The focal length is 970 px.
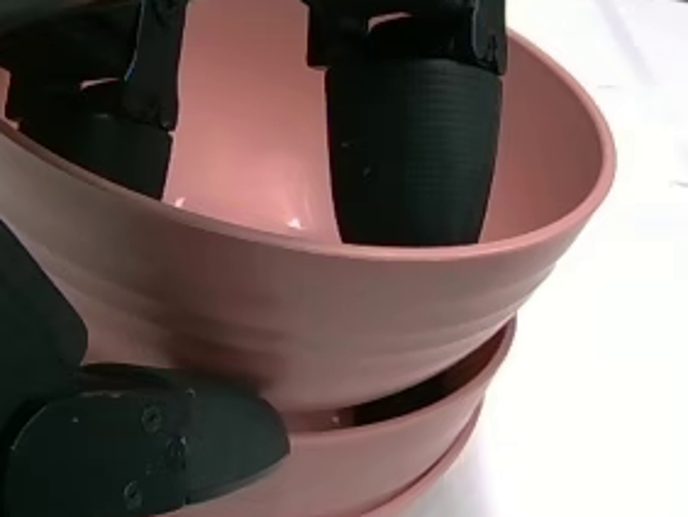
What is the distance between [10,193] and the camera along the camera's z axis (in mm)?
133

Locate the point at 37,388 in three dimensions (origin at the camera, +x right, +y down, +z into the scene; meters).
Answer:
(-0.031, 0.013, 0.101)

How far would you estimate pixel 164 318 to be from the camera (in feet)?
0.447

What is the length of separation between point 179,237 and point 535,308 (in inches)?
8.77

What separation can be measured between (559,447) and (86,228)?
19.3 cm

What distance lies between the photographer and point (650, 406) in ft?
1.007

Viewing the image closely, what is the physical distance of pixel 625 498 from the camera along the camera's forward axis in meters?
0.278

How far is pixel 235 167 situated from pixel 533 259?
0.400 ft

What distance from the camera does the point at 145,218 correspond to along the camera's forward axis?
0.123m

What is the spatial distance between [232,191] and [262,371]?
112mm

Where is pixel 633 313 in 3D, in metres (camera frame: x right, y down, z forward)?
(0.101, 0.019, 0.338)

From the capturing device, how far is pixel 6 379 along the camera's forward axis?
97 millimetres

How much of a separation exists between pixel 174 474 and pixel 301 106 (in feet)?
0.461

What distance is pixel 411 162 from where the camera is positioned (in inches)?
5.53

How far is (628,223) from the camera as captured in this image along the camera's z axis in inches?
14.92

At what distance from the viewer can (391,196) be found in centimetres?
14.2

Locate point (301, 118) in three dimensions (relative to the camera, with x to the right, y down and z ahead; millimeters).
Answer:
(-11, -36, 244)
